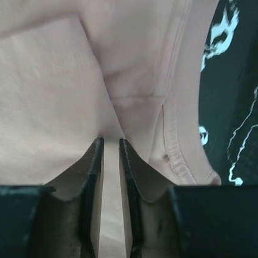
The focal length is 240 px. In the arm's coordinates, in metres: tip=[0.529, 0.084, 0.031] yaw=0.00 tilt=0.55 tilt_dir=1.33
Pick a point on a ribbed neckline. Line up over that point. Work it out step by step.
Ribbed neckline: pixel (185, 84)
Spot straight below the gripper: (109, 137)
Offset right in the picture ≈ 0.051 m
Offset up in the picture ≈ 0.032 m
Picture right, in the arm's axes = (cos(yaw), sin(yaw)) = (cos(0.00), sin(0.00)) = (1.000, 0.000)
Picture up, in the arm's axes = (-sin(yaw), cos(yaw)) = (0.000, 1.000)
Move = offset right * picture right + offset up * picture up = 0.051 * (1.000, 0.000) + 0.032 * (0.000, 1.000) = (0.051, 0.032) m
Target = tip + move = (0.529, 0.084) + (0.051, 0.032) = (0.580, 0.116) m
Distance to move = sqrt(0.051^2 + 0.032^2) = 0.060 m
Lined up before the move (within 0.02 m)? 0.060 >= 0.02, so no
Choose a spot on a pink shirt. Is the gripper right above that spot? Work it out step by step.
Pink shirt: pixel (6, 84)
Spot straight below the gripper: (109, 137)
Offset right in the picture ≈ -0.057 m
Offset up in the picture ≈ 0.038 m
Picture right, in the arm's axes = (cos(yaw), sin(yaw)) = (cos(0.00), sin(0.00)) = (1.000, 0.000)
Picture up, in the arm's axes = (-sin(yaw), cos(yaw)) = (0.000, 1.000)
Move = offset right * picture right + offset up * picture up = -0.057 * (1.000, 0.000) + 0.038 * (0.000, 1.000) = (-0.057, 0.038) m
Target = tip + move = (0.529, 0.084) + (-0.057, 0.038) = (0.472, 0.122) m
Distance to move = sqrt((-0.057)^2 + 0.038^2) = 0.069 m
Lined up (within 0.02 m)? 0.069 >= 0.02, so no
